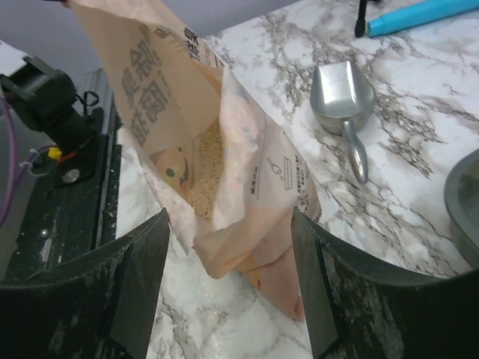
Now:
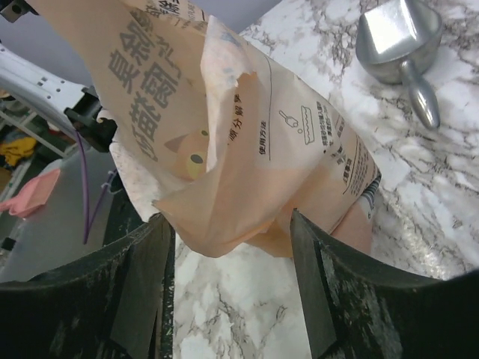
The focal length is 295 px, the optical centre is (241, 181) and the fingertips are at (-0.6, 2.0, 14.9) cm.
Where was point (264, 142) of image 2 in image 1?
[255, 184]
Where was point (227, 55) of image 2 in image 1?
[243, 113]
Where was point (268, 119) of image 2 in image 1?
[259, 165]
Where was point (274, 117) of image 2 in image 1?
[263, 163]
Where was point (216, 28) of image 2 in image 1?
[232, 83]
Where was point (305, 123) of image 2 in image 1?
[286, 172]
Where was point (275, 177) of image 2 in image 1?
[260, 214]
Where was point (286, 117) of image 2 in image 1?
[272, 164]
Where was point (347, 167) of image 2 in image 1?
[306, 208]
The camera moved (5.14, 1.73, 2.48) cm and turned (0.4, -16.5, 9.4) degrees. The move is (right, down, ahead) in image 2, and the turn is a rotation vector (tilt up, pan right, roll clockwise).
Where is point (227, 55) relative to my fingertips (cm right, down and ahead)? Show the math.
Same point in image 1: (243, 113)
Lens distortion: small
Corrected for the turn = (243, 113) rotated by (-0.4, 16.5, -9.4) degrees = (318, 106)
Shift in x = 318 - 227 = 91 px
Pixels from centre = 318 - 241 = 77 px
Depth = (focal length · move right - pixels from centre · move ahead) / shift = (295 · 5.14 - 77 · 2.48) / 91 = (1516.3 - 190.96) / 91 = 1325.34 / 91 = 14.6 cm
Right of the camera = (x - centre x) · depth / focal length = (227 - 241) · 14.6 / 295 = -0.7 cm
Down from the camera = (y - centre y) · depth / focal length = (55 - 181) · 14.6 / 295 = -6.2 cm
From the fingertips = (right, down, depth) - fingertips = (-0.7, -6.2, 14.6) - (-0.6, 2.0, 14.9) = (-0.1, -8.2, -0.3) cm
Between the fingers? no
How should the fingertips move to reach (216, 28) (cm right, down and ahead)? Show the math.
Same point in image 1: (232, 83)
Lens distortion: small
Corrected for the turn = (232, 83) rotated by (-0.4, 16.5, -9.4) degrees = (302, 79)
Shift in x = 302 - 216 = 86 px
Pixels from centre = 302 - 241 = 61 px
Depth = (focal length · move right - pixels from centre · move ahead) / shift = (295 · 5.14 - 61 · 2.48) / 86 = (1516.3 - 151.28) / 86 = 1365.02 / 86 = 15.9 cm
Right of the camera = (x - centre x) · depth / focal length = (216 - 241) · 15.9 / 295 = -1.3 cm
Down from the camera = (y - centre y) · depth / focal length = (28 - 181) · 15.9 / 295 = -8.2 cm
From the fingertips = (right, down, depth) - fingertips = (-1.3, -8.2, 15.9) - (-0.6, 2.0, 14.9) = (-0.7, -10.2, 1.0) cm
Between the fingers? no
